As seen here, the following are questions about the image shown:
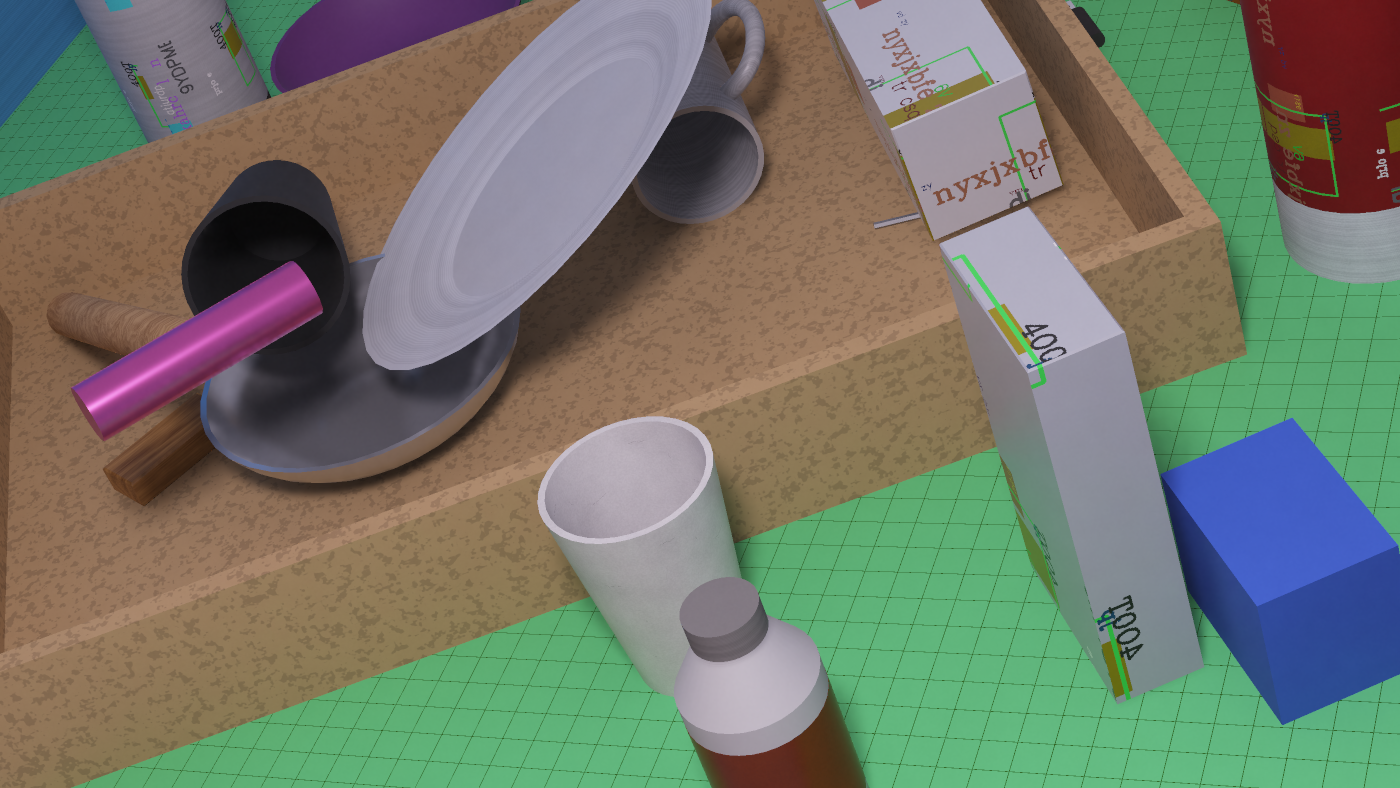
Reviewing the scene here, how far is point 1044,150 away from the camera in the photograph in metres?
1.216

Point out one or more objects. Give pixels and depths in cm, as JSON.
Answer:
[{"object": "cup", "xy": [651, 561], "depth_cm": 99.2}]

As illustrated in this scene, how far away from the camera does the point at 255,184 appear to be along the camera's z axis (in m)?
1.240

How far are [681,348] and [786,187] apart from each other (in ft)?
0.420

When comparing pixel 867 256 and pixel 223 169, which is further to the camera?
pixel 223 169

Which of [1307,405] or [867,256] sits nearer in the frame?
[1307,405]

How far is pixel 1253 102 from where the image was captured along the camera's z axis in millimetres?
1255

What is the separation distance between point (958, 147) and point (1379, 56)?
0.733 ft

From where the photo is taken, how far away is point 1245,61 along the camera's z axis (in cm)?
128.4

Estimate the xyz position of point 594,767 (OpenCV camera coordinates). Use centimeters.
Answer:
(-4.3, 15.4, 103.8)

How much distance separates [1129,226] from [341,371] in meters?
0.404

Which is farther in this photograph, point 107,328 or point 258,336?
point 107,328

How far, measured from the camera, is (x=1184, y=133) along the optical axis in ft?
4.109

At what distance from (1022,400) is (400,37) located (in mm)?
741

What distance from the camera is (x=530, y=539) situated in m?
1.093

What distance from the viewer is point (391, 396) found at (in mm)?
1264

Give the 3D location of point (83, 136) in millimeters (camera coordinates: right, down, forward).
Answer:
(-387, -162, 1582)

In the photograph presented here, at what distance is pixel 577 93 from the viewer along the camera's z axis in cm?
126.9
